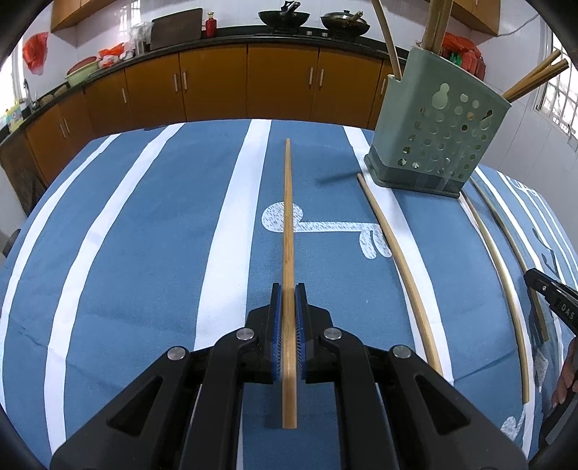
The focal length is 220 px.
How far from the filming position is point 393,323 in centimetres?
12.3

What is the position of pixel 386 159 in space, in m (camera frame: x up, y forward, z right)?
(0.073, 0.196, 0.096)

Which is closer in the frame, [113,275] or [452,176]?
[113,275]

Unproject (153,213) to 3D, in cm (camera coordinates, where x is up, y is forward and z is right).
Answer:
(1.8, 16.7, -11.7)

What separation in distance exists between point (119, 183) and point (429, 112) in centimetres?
31.9

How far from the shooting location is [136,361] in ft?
0.305

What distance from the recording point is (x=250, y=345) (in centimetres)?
7.0

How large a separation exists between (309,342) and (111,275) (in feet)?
0.491

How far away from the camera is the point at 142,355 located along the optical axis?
0.316 feet

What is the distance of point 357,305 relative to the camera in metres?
0.131

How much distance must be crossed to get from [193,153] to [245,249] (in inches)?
5.92

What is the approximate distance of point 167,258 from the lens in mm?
141

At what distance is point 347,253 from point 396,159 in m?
0.112

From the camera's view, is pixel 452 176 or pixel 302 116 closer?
pixel 452 176

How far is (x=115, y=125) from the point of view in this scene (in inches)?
40.84

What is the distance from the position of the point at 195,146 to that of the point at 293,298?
21.8 cm

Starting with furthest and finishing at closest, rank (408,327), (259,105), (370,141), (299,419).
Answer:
(259,105)
(370,141)
(408,327)
(299,419)

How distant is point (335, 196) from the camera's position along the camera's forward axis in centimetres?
19.6

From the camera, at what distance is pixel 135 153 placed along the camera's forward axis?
231 millimetres

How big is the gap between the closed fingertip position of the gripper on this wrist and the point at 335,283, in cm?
3.3

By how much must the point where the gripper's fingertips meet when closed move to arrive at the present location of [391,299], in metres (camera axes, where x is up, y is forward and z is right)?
(-0.009, 0.004, 0.070)

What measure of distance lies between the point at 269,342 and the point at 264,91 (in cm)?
131.8

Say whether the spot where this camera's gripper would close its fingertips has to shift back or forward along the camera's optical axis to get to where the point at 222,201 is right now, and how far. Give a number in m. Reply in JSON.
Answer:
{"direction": "forward", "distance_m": 0.050}

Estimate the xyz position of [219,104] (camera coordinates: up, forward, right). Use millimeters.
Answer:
(760, 1102, -405)

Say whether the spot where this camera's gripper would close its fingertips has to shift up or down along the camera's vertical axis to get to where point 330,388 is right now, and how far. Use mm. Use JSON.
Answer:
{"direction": "down", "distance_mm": 48}

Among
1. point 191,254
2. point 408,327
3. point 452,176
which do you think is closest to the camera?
point 408,327
